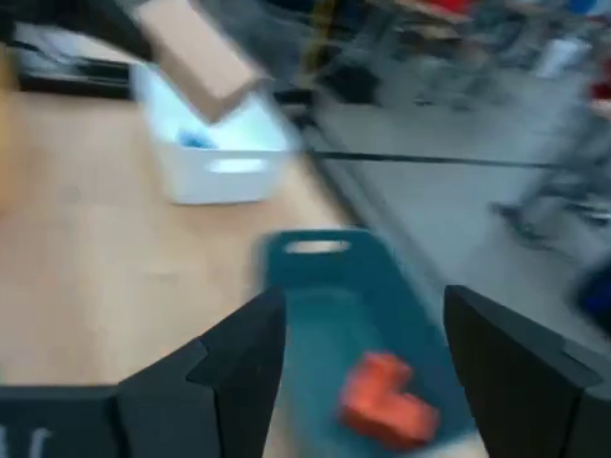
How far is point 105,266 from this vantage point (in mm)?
370

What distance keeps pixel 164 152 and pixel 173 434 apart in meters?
0.42

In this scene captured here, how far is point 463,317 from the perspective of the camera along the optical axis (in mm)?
91

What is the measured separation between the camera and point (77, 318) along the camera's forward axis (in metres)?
0.33

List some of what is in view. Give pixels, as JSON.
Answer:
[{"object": "blue block", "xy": [190, 138]}]

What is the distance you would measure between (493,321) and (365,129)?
9.156 feet

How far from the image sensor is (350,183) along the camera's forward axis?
7.243 feet

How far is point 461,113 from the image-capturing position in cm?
371.2

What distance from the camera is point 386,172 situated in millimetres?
2431

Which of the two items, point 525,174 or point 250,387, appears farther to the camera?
point 525,174

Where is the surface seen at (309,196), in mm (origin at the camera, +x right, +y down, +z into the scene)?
(7, -43, 554)

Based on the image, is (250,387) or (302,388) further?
(302,388)

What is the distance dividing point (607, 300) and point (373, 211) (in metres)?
1.23

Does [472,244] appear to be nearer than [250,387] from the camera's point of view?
No

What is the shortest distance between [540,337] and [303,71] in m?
3.07

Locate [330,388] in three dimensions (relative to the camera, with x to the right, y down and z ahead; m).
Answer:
(0.022, 0.139, 0.356)

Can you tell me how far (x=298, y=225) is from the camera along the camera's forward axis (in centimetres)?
50.2

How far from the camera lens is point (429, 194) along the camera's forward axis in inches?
95.82
